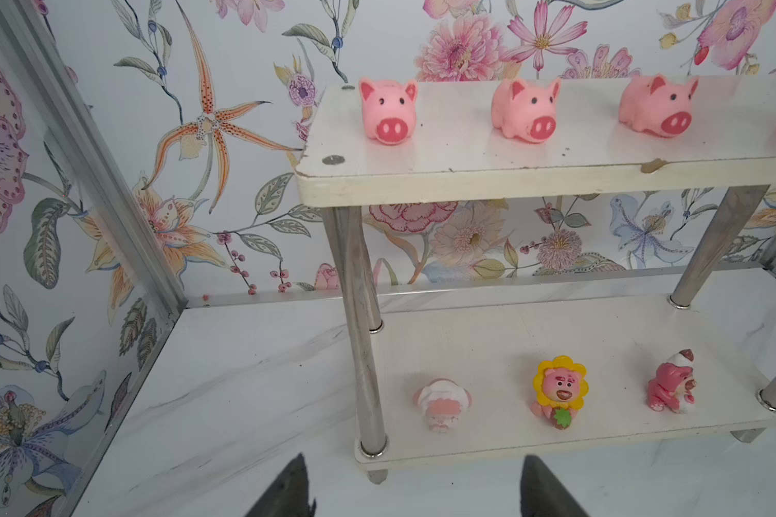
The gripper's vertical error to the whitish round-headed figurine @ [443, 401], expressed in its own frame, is 163 millimetres down.
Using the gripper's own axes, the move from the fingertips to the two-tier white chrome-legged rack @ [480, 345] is 85 millimetres to the right, 190 millimetres down and 310 millimetres forward.
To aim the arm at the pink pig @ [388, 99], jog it 15 millimetres to the left and 85 millimetres up.
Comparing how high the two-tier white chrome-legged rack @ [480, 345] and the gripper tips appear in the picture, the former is higher.
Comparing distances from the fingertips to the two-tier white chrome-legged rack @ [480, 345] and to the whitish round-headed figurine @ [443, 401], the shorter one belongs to the whitish round-headed figurine.
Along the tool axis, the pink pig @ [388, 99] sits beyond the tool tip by 146 millimetres.
